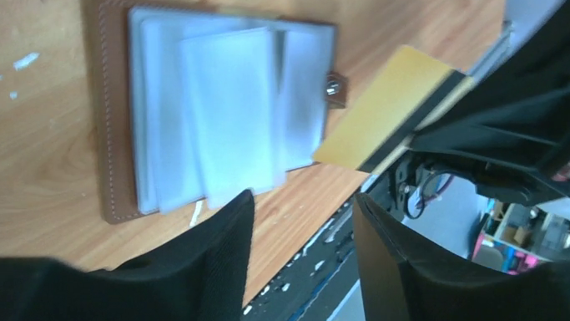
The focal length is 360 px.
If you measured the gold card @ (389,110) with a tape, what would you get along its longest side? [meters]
0.085 metres
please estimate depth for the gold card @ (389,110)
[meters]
0.196 metres
